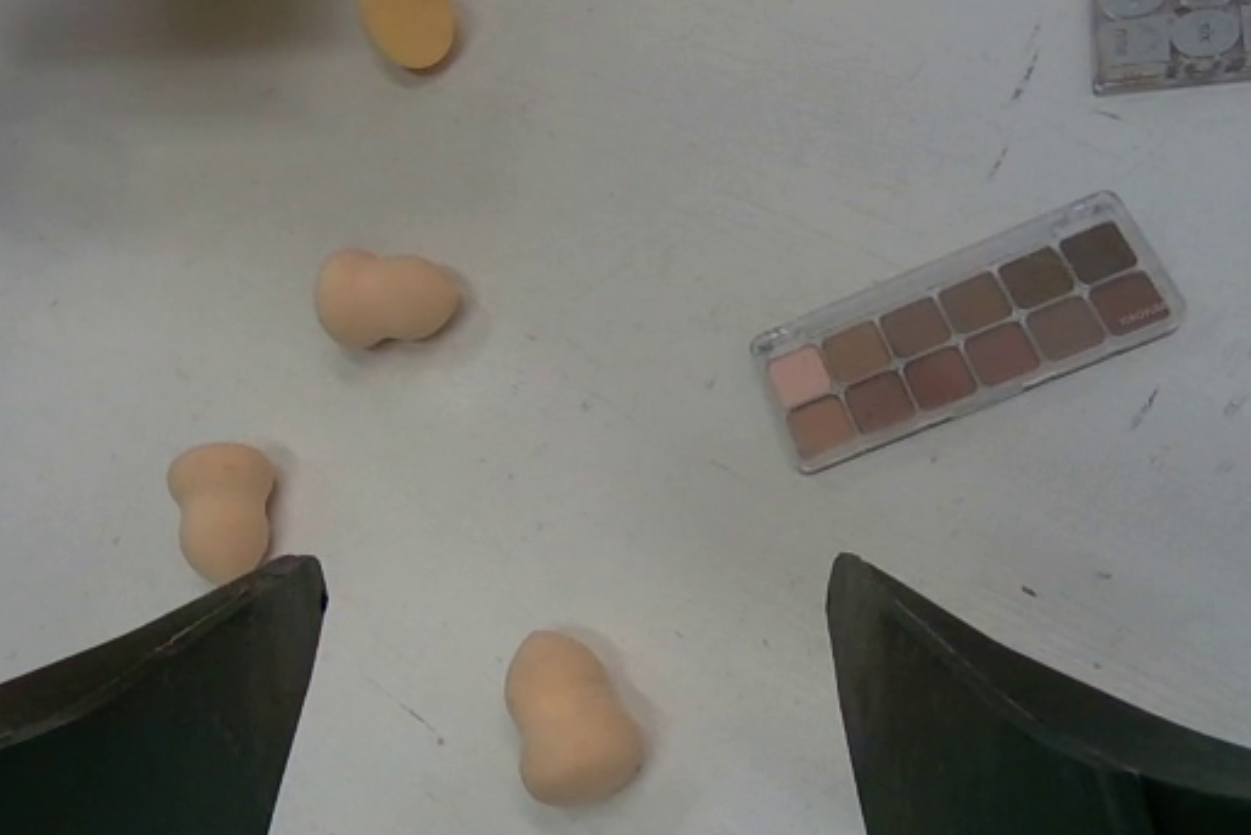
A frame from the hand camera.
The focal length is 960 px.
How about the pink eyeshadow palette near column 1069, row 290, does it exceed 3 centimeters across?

yes

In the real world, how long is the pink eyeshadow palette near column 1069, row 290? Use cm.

13.1 centimeters

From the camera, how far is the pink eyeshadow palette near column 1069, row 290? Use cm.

31.2 centimeters

